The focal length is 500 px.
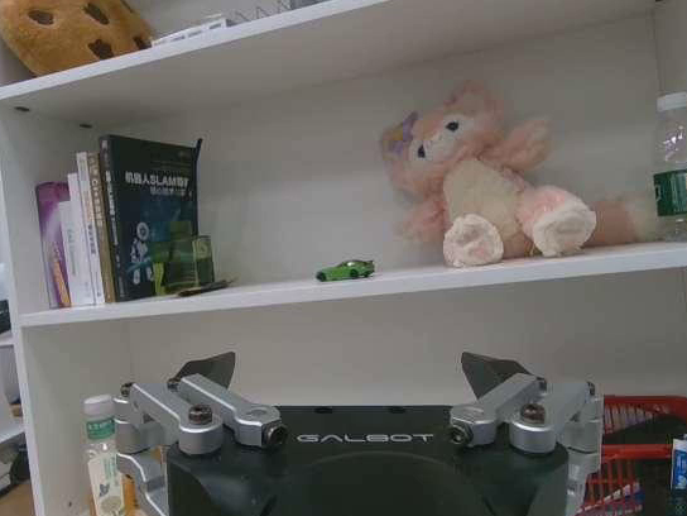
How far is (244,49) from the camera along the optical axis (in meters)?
0.659

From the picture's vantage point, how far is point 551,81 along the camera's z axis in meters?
0.760

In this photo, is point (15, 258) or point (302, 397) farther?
point (302, 397)

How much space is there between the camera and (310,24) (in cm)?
61.1

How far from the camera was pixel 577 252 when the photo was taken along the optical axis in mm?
633

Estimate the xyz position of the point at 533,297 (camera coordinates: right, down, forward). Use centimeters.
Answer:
(29.6, 6.2, 78.5)

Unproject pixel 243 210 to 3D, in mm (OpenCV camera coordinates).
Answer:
(-184, -87, 894)

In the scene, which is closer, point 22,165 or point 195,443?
point 195,443

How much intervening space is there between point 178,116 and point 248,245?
279 millimetres

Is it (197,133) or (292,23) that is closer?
(292,23)

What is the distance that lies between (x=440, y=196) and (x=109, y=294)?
52.8 centimetres

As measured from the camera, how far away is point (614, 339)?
30.04 inches

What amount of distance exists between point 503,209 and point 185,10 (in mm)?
686

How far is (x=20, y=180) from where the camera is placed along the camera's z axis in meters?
0.761

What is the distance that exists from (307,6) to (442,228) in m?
0.358

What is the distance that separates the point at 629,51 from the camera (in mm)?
732

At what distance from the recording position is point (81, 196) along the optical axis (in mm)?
757
